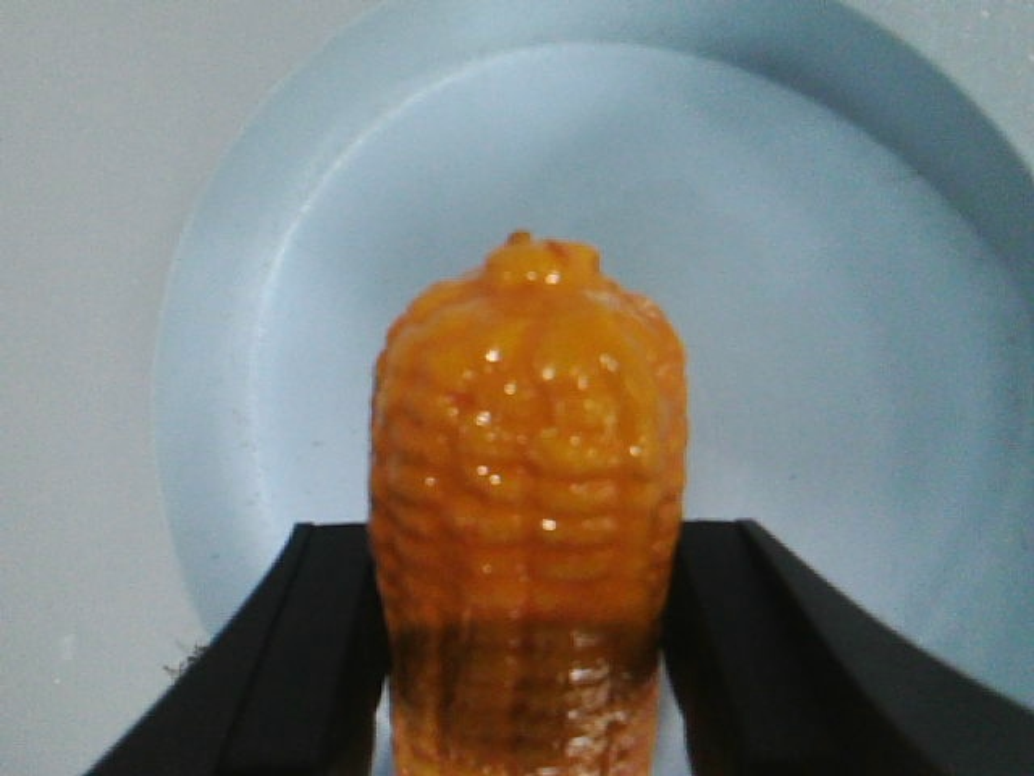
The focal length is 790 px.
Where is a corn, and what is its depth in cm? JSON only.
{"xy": [529, 468], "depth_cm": 9.1}
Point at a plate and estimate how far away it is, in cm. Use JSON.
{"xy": [766, 165], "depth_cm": 14.7}
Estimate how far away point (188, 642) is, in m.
0.205
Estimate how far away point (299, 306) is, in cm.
18.1
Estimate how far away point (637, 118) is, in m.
0.153
